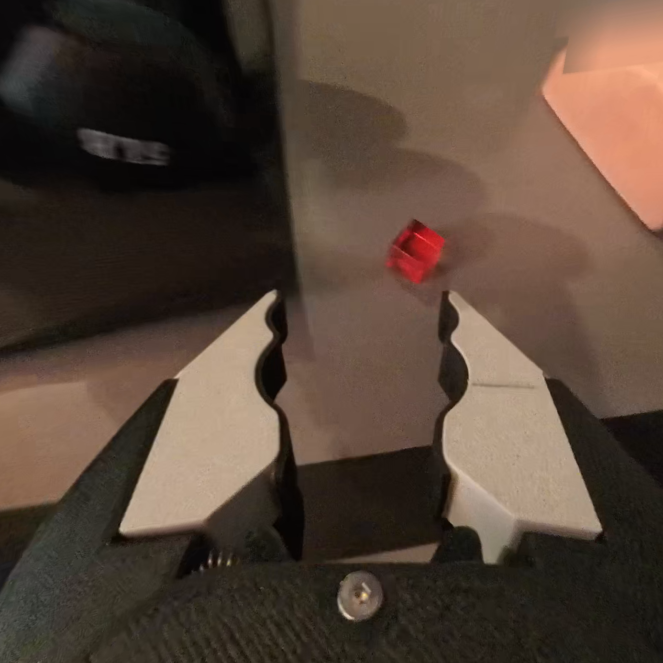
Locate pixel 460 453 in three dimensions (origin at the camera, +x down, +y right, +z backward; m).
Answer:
(0.023, 0.025, -0.072)

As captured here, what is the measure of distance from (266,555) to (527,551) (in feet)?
0.13

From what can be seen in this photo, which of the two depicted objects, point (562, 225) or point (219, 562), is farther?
point (562, 225)

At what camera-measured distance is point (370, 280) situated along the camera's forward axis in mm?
246

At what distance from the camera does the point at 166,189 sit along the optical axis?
0.869ft

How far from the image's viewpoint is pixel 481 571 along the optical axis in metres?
0.05

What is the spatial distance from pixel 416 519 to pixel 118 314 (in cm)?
20.0

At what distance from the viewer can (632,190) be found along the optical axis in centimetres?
24.4

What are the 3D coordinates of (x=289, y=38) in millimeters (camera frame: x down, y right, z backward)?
(-238, -32, -315)

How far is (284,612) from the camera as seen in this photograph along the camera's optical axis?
4.9 cm

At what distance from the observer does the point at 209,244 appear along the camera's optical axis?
24.7 cm

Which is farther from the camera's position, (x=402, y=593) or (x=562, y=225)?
(x=562, y=225)

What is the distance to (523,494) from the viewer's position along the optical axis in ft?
0.21

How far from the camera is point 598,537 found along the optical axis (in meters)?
0.06

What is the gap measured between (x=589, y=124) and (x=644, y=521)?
0.30 meters

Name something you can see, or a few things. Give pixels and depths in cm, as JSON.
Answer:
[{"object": "grey bench", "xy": [402, 43], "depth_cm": 31.0}, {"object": "small red translucent cube", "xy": [414, 251], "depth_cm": 24.0}]

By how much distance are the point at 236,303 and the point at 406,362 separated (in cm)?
11.1
